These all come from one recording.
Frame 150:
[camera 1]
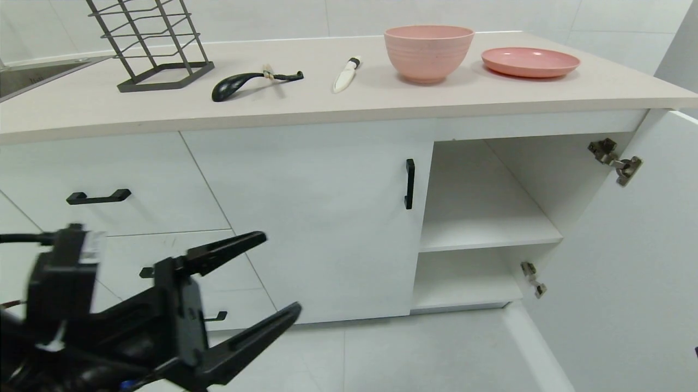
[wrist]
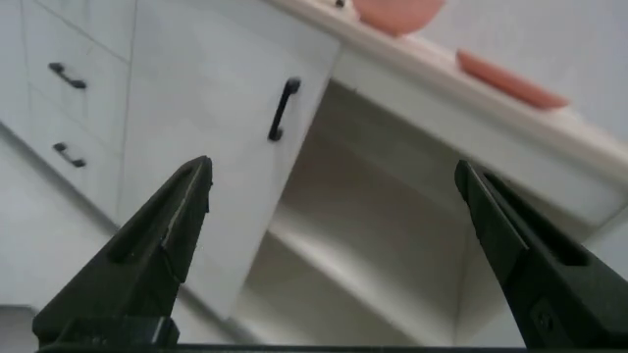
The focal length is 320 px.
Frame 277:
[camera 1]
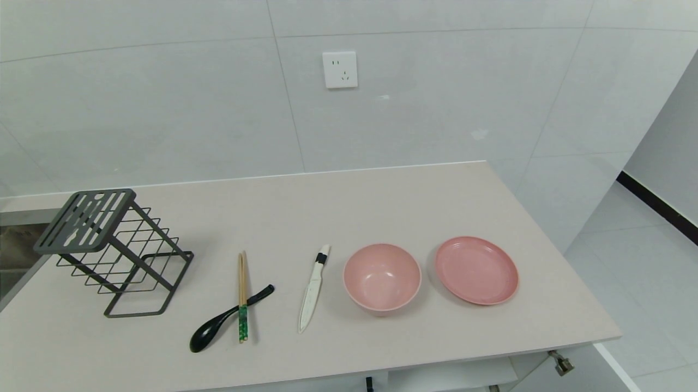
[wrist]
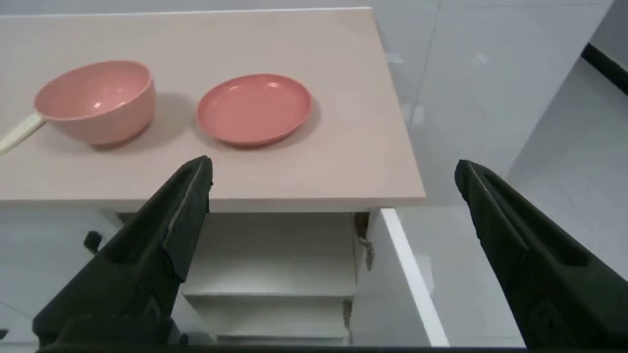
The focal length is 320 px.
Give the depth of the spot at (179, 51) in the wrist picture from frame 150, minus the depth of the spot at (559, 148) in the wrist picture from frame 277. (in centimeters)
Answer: -82.1 cm.
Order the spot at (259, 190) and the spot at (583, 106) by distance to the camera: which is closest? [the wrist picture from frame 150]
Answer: The spot at (259, 190).
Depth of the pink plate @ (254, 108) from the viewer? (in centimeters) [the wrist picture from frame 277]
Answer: ~49.4 cm.
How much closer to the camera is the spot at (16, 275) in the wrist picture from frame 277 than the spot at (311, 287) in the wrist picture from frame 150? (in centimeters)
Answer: 21.6 cm.
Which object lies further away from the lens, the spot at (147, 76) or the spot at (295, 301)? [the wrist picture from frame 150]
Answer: The spot at (295, 301).
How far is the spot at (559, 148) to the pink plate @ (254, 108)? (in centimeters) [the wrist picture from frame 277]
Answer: ~145.6 cm.
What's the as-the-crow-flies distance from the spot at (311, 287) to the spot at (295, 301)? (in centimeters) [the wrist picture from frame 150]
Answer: ~6.4 cm.
